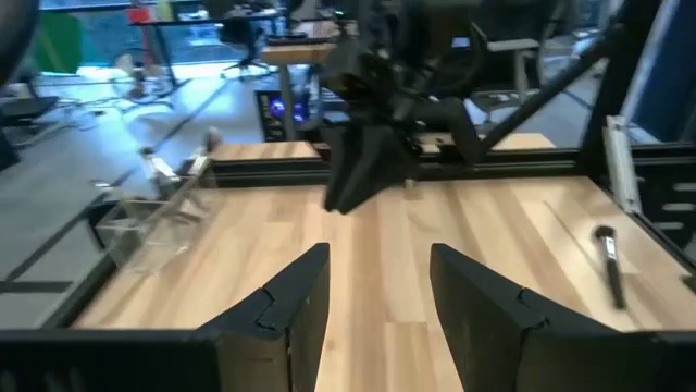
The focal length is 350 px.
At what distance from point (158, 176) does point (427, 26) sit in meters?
0.43

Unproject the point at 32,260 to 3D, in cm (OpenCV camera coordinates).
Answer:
(-162.1, 31.3, 177.4)

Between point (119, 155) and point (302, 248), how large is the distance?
294.8 cm

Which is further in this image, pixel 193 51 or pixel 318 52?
pixel 193 51

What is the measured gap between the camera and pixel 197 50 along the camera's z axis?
3974 millimetres

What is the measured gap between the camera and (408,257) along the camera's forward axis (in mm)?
466

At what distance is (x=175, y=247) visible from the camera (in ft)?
1.66

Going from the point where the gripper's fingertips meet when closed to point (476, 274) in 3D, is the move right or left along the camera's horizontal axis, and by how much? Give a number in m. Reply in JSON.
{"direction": "right", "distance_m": 0.019}

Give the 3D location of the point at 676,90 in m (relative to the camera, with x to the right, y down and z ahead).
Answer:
(2.099, -0.695, 2.239)

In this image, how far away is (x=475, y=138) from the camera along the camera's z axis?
28.2 centimetres

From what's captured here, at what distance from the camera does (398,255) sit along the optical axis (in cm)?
46.9

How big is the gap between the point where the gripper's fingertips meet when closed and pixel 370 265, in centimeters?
35.6

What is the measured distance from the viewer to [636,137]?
2569 mm

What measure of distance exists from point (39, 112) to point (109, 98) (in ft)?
2.08

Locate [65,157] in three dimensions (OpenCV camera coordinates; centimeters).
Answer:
(-229.1, -33.8, 280.4)

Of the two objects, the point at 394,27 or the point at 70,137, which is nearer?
the point at 394,27

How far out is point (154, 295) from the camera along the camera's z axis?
0.43 metres

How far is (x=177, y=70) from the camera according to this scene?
13.378 ft

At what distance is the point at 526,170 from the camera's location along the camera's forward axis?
1.997ft

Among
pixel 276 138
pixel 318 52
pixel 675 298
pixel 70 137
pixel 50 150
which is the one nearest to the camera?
pixel 675 298

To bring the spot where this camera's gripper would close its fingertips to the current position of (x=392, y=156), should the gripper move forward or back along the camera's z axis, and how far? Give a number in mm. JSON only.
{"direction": "forward", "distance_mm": 193}

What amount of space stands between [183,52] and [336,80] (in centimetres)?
443.6

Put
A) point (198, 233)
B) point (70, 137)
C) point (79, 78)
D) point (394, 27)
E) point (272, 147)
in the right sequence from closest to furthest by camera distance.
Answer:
1. point (394, 27)
2. point (198, 233)
3. point (272, 147)
4. point (70, 137)
5. point (79, 78)

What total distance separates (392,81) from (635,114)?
10.438 feet

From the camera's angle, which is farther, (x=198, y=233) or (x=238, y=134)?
(x=238, y=134)

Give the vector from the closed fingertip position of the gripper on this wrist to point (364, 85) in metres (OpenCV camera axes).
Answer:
(0.002, -0.113, 0.183)

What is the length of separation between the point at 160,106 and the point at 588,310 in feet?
13.72
